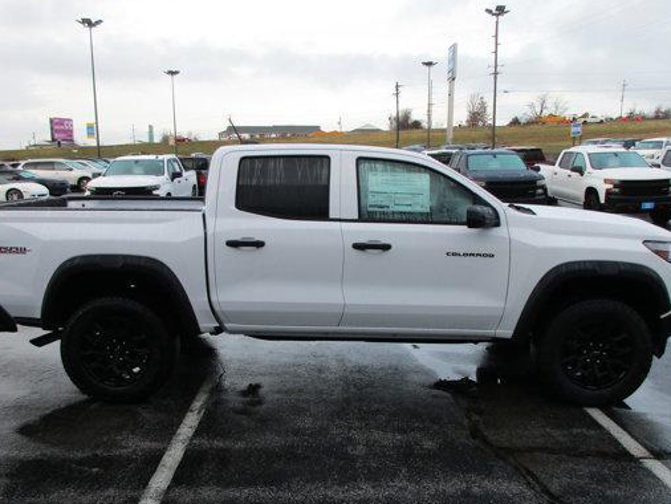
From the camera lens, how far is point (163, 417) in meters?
4.59

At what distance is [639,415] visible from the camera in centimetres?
465

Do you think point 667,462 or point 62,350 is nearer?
point 667,462

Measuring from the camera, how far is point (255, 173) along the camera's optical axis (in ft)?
15.6

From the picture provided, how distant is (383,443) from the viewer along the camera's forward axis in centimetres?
414

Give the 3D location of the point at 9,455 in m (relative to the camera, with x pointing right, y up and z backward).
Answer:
(-2.10, -1.31, -3.97)

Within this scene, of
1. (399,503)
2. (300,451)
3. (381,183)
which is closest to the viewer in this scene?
(399,503)

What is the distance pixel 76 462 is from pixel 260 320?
157 centimetres

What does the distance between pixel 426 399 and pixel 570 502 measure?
5.27 ft

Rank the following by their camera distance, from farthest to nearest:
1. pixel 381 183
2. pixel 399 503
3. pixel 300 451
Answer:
pixel 381 183 → pixel 300 451 → pixel 399 503

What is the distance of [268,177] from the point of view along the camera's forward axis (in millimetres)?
4745

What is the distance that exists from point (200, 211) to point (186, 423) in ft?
5.11

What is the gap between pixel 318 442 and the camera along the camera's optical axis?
4.16 metres

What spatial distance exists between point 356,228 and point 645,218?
16.5 m

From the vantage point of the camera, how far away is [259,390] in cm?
512

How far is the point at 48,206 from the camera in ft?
17.8

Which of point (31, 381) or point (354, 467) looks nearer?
point (354, 467)

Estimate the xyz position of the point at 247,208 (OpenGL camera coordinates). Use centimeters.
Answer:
(-66, 32, -468)

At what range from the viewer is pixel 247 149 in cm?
484

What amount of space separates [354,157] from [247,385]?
210cm

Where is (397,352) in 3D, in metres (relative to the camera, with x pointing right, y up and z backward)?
(0.61, -0.99, -6.16)

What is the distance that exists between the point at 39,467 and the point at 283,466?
1514 millimetres

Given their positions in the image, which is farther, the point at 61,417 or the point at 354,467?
the point at 61,417
